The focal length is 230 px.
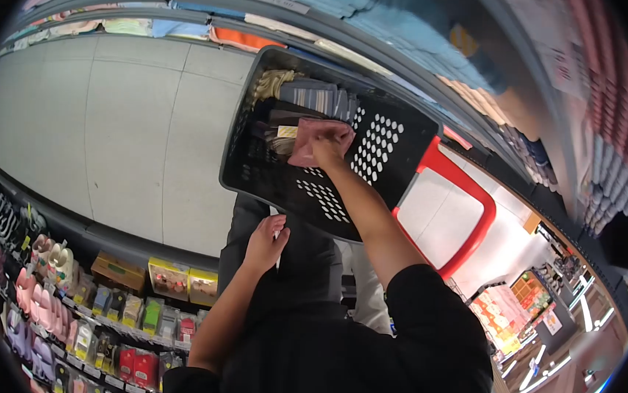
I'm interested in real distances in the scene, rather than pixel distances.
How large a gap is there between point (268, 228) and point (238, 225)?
26.6 cm

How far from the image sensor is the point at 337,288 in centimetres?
59.2

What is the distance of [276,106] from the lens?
0.731m

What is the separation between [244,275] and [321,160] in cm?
33.9

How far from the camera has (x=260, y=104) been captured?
0.771m

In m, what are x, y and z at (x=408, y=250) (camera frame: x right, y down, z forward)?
(0.144, 0.083, 0.315)

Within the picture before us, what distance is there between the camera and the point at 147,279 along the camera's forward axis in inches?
48.26

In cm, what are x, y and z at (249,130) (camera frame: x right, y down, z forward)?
(-25.4, -25.9, 83.9)

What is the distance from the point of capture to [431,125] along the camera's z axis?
1.571ft

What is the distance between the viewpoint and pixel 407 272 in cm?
28.9

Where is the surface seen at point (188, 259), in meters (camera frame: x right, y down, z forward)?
(-1.030, 0.517, 1.602)

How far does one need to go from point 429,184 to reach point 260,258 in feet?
4.639

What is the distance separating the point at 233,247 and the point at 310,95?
541 millimetres

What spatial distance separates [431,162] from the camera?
478 mm

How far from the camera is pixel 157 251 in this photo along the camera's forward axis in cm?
143.9

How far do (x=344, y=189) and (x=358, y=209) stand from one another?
0.072 metres

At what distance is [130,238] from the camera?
1.307 m

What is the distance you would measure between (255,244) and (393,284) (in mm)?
270
